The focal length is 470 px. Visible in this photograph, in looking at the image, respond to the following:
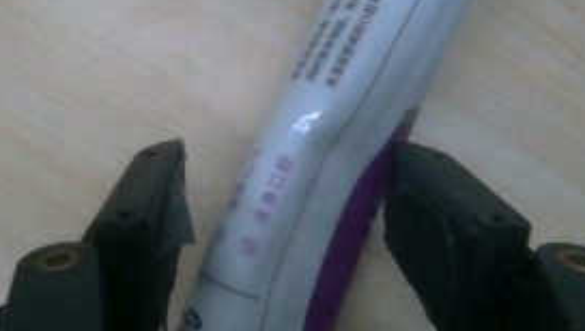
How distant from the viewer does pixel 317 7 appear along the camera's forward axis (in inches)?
5.12

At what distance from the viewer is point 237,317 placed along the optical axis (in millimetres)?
92

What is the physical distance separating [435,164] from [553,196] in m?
0.06

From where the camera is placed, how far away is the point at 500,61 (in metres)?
0.14

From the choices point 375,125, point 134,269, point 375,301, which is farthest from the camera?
point 375,301

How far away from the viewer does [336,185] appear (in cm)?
10.3

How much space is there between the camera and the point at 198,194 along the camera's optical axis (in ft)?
0.40

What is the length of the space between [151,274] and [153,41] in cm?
7.5

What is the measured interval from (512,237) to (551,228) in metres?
0.07

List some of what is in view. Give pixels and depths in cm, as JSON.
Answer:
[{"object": "tube", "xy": [371, 48], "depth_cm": 10.1}]

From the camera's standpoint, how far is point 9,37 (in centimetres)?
11.8

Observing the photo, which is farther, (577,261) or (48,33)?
(48,33)

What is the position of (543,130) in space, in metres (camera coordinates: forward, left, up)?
(0.135, -0.068, 0.010)

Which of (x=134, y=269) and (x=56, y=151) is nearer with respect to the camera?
(x=134, y=269)

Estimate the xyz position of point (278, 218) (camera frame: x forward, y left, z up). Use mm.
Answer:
(96, 3, -11)

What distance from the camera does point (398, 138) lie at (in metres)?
0.10

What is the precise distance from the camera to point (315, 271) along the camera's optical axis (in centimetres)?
10.3

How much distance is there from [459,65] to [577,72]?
34mm
